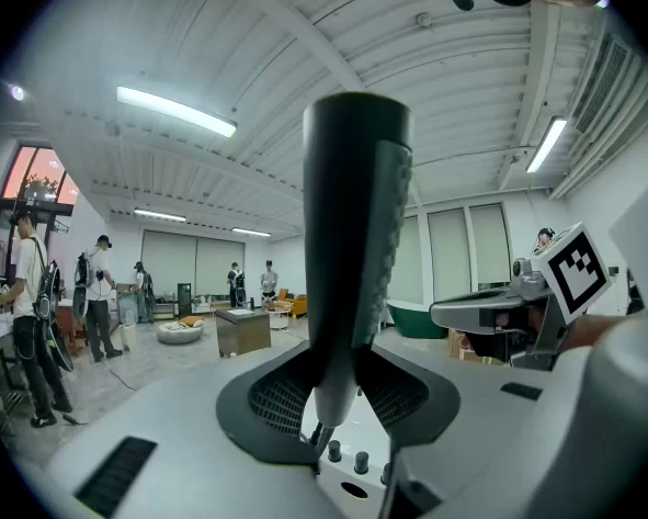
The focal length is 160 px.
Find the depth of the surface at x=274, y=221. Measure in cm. 493.1 centimetres
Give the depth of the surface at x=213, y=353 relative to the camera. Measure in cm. 222.0 centimetres
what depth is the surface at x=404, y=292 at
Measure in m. 3.567 metres
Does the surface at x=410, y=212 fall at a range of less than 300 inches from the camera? Yes
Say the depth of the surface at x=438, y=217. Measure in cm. 316.9 centimetres
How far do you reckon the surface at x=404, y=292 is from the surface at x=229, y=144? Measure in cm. 425.4 centimetres
